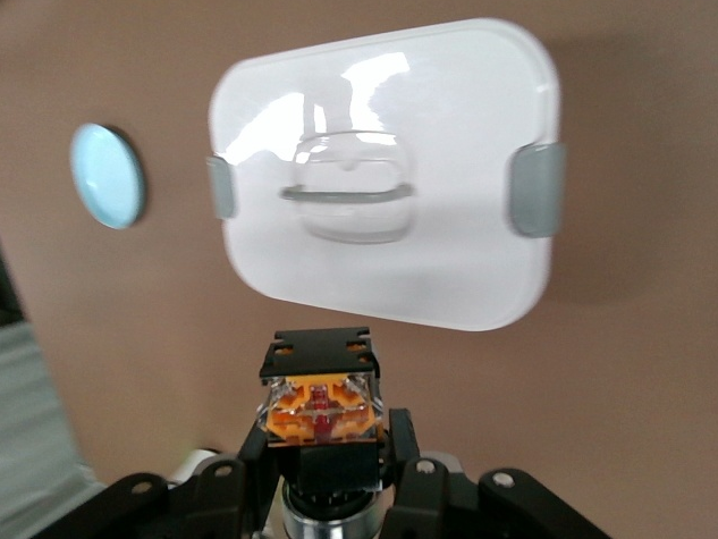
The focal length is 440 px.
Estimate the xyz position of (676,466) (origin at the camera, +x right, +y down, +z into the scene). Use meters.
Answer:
(0.337, 0.210, 0.458)

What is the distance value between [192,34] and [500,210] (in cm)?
54.3

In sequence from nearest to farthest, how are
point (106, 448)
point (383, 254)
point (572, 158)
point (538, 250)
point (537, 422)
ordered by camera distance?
point (538, 250), point (383, 254), point (572, 158), point (537, 422), point (106, 448)

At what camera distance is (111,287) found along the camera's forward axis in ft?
3.05

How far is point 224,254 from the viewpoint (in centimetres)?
72.2

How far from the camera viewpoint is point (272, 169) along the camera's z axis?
1.412ft

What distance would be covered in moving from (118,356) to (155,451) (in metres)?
0.24

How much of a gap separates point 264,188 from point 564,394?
0.40 m

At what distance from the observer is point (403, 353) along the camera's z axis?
59.7 centimetres

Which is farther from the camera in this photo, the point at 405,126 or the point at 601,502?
the point at 601,502

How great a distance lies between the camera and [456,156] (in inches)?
13.36

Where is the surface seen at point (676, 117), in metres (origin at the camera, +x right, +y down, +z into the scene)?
(0.280, -0.134, 0.380)

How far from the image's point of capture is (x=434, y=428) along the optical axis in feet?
1.98

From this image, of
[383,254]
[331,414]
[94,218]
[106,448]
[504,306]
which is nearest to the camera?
[331,414]

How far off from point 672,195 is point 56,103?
3.332 feet

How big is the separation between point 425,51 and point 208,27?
422 mm

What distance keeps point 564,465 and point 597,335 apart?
177 mm

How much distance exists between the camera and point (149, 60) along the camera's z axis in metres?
0.69

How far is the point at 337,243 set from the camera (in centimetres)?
41.9

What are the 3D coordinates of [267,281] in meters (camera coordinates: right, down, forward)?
(-0.099, 0.014, 0.478)

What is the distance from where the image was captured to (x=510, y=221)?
0.33m

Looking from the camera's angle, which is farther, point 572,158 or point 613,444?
point 613,444

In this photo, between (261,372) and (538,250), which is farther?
(538,250)
